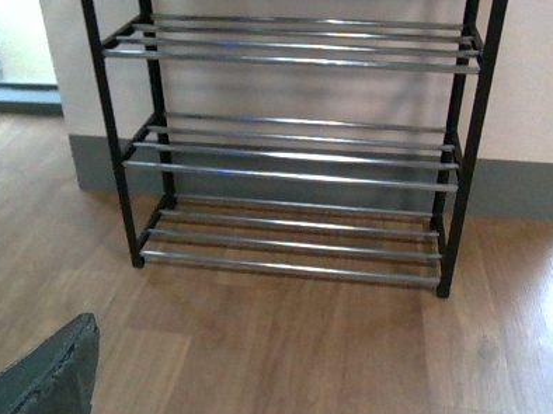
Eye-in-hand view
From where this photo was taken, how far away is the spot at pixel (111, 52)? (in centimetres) The depth is 78.2 centimetres.
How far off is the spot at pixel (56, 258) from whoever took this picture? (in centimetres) The camera is 96.0 centimetres from the spot at pixel (56, 258).
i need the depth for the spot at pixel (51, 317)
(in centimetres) About 83.4 centimetres from the camera.
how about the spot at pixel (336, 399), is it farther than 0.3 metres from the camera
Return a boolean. True
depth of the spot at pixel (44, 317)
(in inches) I'd say 32.9 inches.
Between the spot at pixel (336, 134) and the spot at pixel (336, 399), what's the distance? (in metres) ~0.511 metres
